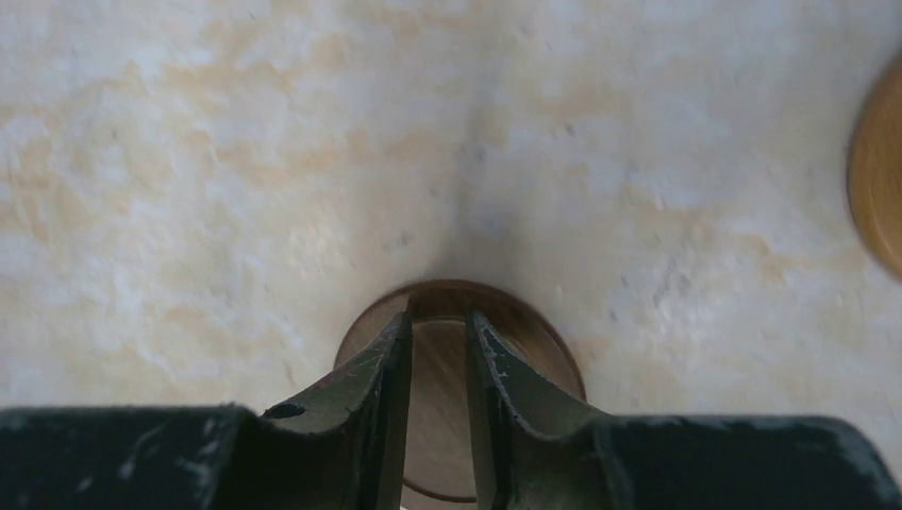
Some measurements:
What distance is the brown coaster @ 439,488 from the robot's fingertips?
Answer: ~2.5in
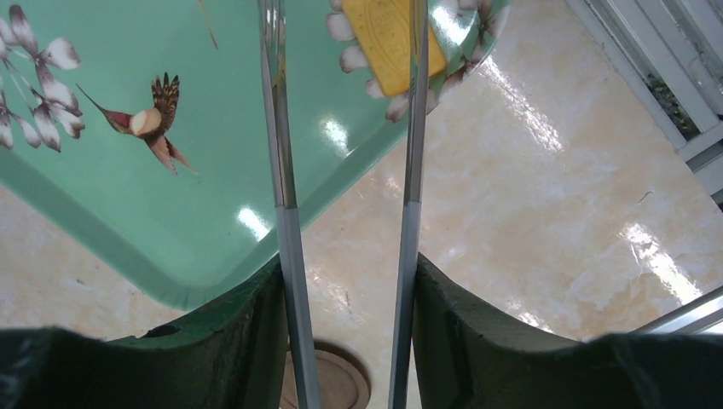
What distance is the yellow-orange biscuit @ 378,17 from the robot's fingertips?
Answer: ~4.8in
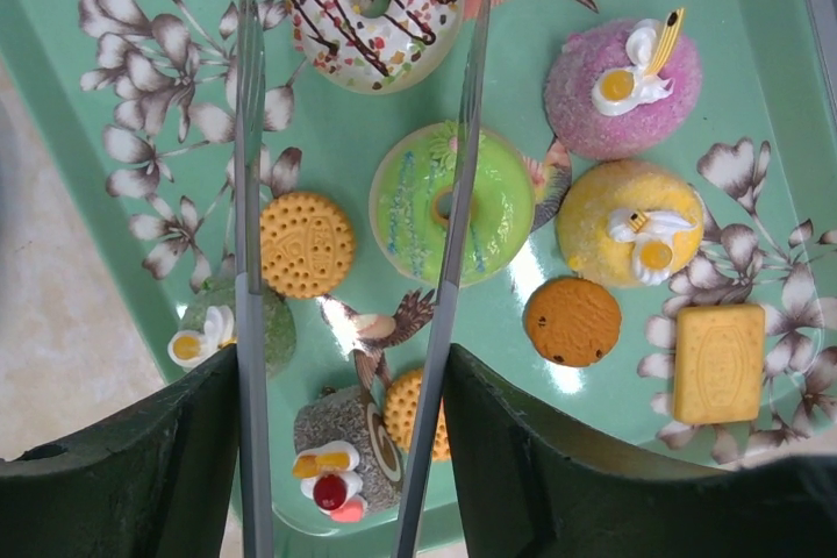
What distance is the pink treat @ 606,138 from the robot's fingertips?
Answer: ~5.3in
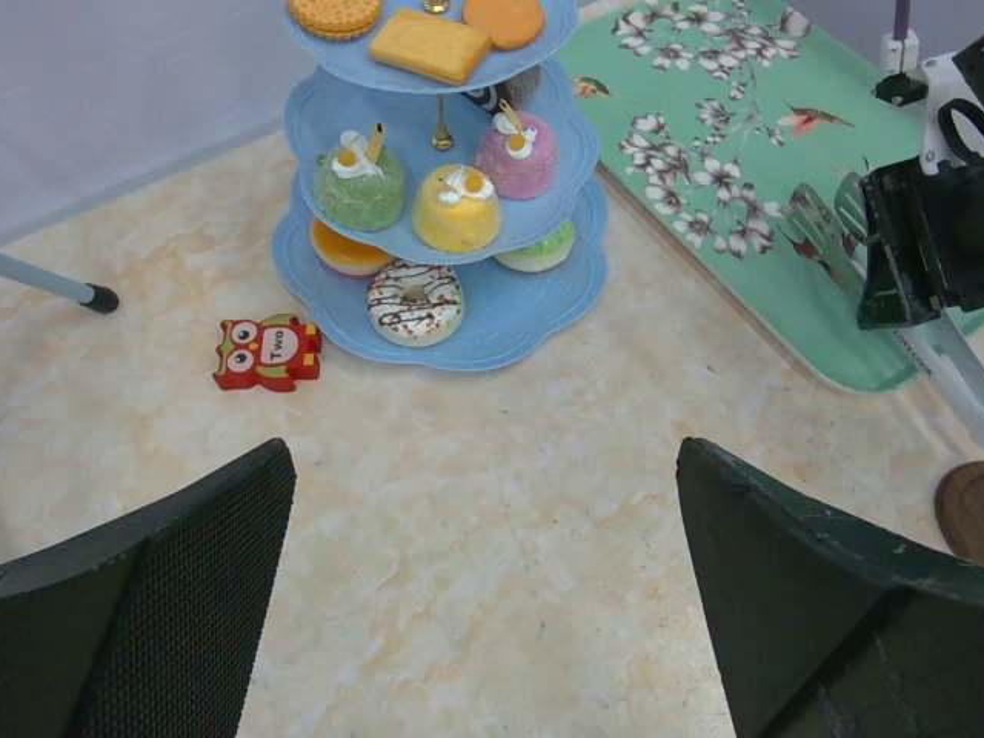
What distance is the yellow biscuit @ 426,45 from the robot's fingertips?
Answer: ~10.0in
